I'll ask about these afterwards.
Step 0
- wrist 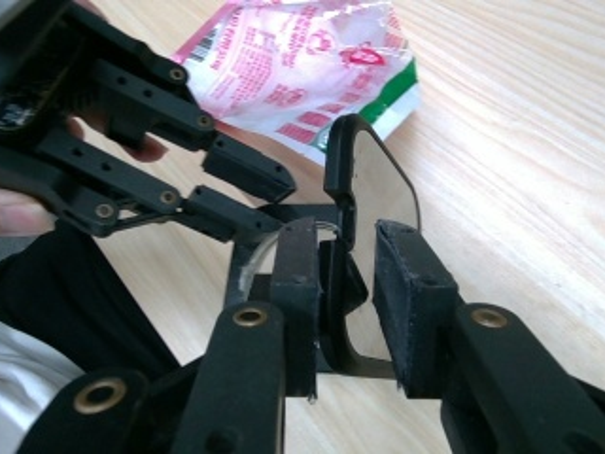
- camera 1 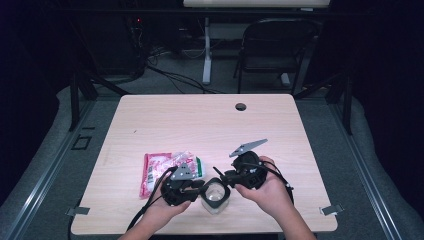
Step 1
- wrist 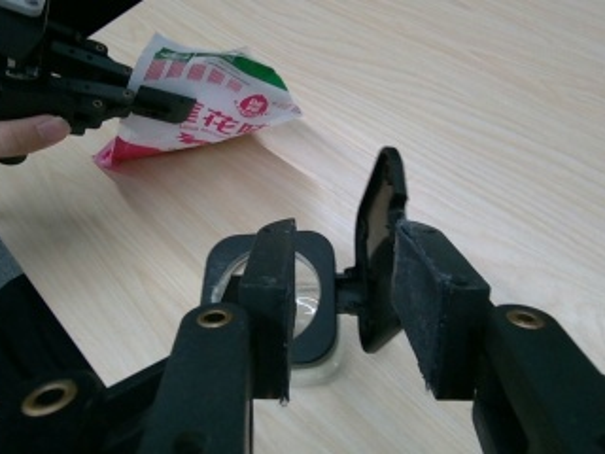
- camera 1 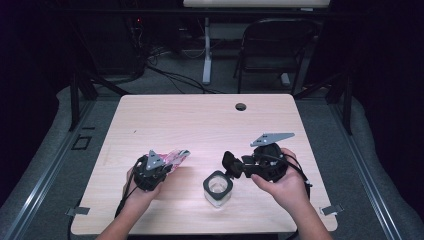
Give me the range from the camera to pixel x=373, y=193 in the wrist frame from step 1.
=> About 18.4 centimetres.
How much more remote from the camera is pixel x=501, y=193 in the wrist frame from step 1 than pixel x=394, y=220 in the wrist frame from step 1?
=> About 16.6 centimetres.
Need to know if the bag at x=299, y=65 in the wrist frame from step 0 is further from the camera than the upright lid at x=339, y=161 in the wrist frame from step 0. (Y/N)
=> Y.
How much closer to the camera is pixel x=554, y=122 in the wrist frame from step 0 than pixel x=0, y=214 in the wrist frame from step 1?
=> 11.9 centimetres.
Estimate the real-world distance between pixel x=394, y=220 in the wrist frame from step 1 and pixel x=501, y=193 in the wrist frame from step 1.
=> About 20.8 centimetres.
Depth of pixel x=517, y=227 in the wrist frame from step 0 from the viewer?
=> About 24.7 centimetres.
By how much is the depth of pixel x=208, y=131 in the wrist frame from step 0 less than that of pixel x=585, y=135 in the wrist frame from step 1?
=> 16.0 centimetres.
